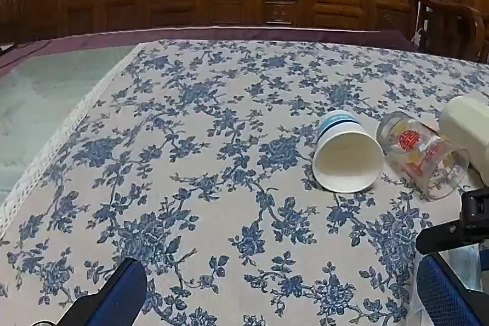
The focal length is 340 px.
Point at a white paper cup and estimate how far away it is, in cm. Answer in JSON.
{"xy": [348, 155], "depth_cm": 33.2}
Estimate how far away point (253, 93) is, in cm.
52.6
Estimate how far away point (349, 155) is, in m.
0.332
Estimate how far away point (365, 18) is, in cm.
133.0
